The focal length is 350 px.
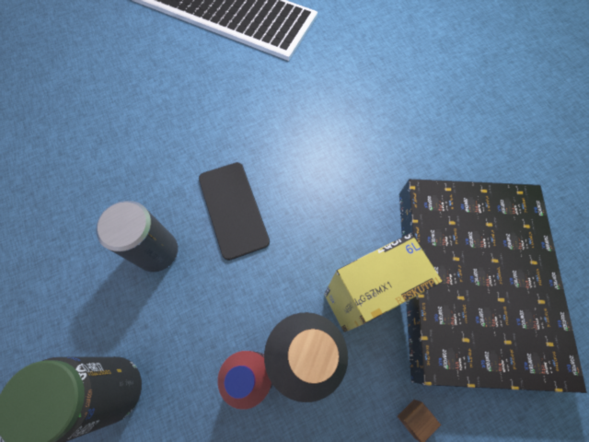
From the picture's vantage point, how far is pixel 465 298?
469mm

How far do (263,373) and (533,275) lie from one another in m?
0.38

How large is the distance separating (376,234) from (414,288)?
0.19 meters

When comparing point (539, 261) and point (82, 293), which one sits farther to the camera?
point (82, 293)

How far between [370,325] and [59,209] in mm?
518

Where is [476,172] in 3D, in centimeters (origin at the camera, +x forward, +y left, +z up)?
(59.8, -30.7, 8.2)

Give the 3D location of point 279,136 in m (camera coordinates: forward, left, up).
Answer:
(0.620, 0.027, 0.147)

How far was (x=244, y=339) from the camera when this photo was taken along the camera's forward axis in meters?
0.50

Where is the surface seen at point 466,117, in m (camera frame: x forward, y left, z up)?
(0.637, -0.309, 0.186)

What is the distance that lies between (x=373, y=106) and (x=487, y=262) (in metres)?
0.33

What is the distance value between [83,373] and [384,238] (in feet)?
1.39

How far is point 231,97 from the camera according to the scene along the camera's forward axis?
0.65m

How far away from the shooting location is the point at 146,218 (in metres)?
0.43

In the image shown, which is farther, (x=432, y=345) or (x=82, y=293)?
(x=82, y=293)

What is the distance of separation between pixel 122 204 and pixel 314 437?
1.259ft

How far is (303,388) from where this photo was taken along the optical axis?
0.923ft

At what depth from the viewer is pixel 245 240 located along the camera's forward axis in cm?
54.3

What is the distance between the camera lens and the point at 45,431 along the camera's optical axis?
325 millimetres

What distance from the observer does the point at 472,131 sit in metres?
0.63

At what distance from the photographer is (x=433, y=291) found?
472 mm

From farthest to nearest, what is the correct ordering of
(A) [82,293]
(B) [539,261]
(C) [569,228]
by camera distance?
(C) [569,228], (A) [82,293], (B) [539,261]

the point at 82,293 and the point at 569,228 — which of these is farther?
the point at 569,228

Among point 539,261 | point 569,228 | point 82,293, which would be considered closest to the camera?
point 539,261
